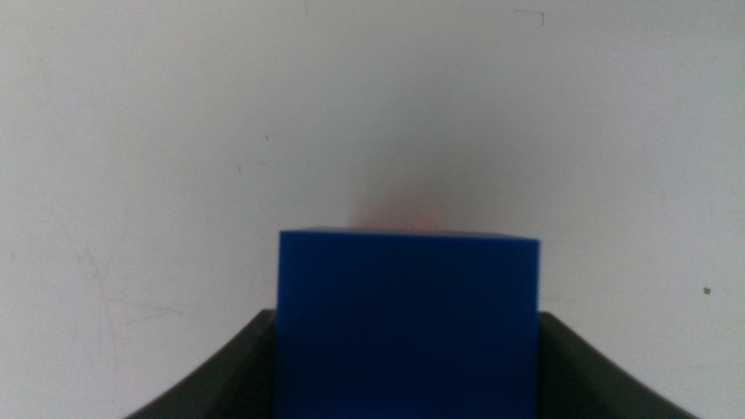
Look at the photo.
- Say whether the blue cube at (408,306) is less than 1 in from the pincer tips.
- Yes
